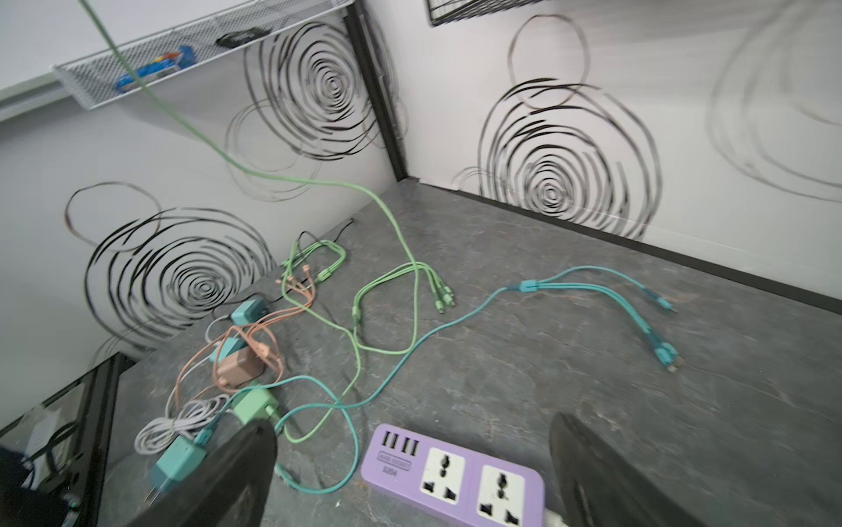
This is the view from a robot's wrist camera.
Q: Advance the TCP 110 mm along its approach direction: would it remain short of the purple power strip? Return a boolean.
A: False
Q: how much do we translate the arm in the plane normal to the approach direction to target the purple power strip
Roughly is fine.
A: Right 51 mm, down 184 mm.
